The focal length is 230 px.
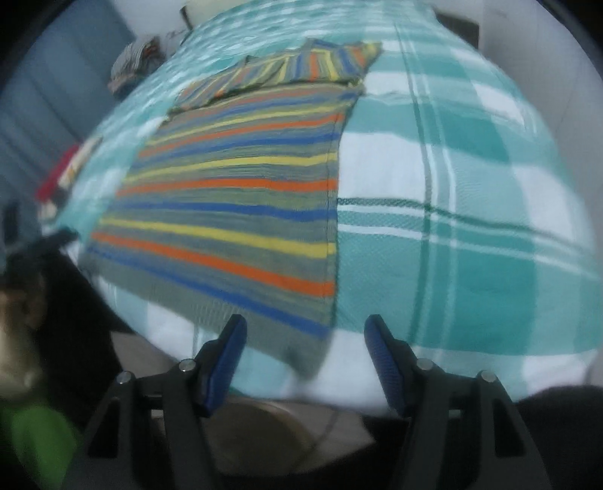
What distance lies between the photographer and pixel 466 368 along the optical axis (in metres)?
0.11

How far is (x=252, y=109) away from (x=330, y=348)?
296mm

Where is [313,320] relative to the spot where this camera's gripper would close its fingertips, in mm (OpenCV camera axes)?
(4, 3, 20)

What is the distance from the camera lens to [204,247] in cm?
19.1

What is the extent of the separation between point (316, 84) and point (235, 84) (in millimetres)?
173

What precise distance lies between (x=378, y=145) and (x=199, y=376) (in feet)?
0.70

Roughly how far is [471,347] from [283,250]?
14.8cm

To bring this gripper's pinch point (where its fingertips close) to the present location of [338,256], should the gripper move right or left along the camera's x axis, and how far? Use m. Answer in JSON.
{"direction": "right", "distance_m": 0.022}

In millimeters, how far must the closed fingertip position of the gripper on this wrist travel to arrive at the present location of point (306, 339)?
23

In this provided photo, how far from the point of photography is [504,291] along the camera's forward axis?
0.383 feet

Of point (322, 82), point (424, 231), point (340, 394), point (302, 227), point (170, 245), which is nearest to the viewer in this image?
point (340, 394)

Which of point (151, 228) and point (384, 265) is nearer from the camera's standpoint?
point (384, 265)

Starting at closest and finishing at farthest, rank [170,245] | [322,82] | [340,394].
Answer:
[340,394] → [170,245] → [322,82]

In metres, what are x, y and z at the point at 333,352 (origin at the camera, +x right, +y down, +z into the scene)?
(0.018, 0.059, 0.140)

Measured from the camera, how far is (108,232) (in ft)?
0.83

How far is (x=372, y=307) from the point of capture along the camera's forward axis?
0.471 ft

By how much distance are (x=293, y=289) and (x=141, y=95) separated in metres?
1.16

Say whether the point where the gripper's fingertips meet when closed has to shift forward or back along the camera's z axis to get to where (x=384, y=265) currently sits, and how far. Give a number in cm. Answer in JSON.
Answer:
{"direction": "forward", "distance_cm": 2.1}

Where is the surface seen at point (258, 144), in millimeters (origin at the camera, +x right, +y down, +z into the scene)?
(-49, -122, 221)

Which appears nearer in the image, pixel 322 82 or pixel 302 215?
pixel 302 215

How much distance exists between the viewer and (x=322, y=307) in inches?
5.94

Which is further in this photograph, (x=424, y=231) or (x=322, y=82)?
(x=322, y=82)

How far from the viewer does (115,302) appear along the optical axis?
20.5 cm

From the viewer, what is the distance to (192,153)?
25.2cm

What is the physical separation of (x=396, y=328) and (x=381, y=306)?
0.02 metres

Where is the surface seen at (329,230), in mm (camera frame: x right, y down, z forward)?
(17, -22, 168)

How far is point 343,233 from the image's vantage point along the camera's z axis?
16.5cm
